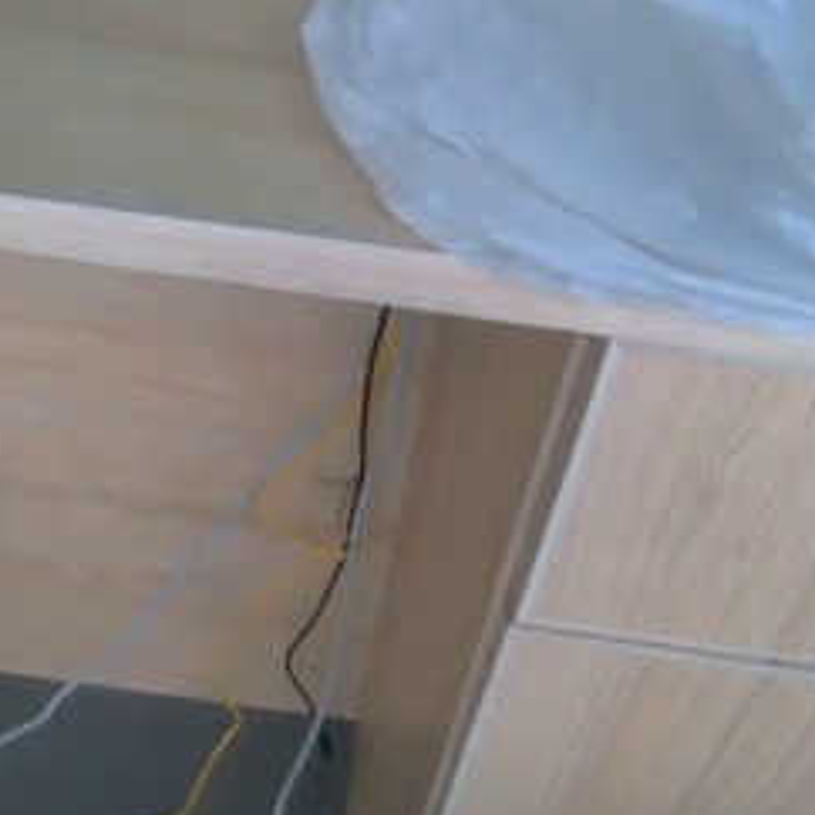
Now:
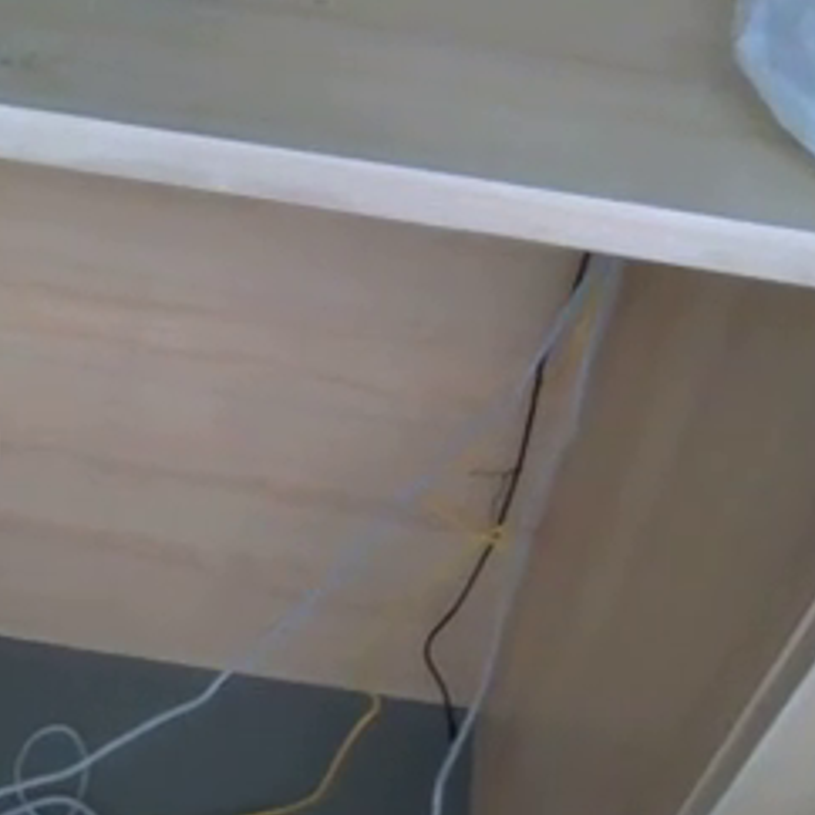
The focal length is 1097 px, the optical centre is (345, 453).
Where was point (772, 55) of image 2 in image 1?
[324, 40]
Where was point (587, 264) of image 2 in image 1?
hidden
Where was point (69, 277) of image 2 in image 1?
out of view
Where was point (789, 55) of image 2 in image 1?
[335, 39]
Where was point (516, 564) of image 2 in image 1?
[372, 575]
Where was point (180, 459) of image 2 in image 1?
[22, 472]
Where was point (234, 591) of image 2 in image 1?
[96, 605]
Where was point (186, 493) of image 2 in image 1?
[34, 506]
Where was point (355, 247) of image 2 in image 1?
hidden
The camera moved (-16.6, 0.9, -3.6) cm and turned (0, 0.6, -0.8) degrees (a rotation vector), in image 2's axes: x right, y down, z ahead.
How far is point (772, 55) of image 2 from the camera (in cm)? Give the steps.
Same point in image 1: (324, 40)
Lens distortion: small
Corrected for the turn = (324, 40) rotated by (0, -0.6, 0.8) degrees = (318, 40)
Disparity in x = 318 - 772 = -454 px
Pixels from centre = 318 - 345 = -27 px
Depth = (focal length * move right - pixels from centre * move ahead) / disparity = (1097 * (-16.6) - (-27) * (-3.6)) / (-454) = (-18210.2 - 97.2) / (-454) = -18307.4 / (-454) = 40.3 cm
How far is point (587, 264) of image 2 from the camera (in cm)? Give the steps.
Same point in image 1: hidden, so can't triangulate
Depth ~ 92.8 cm
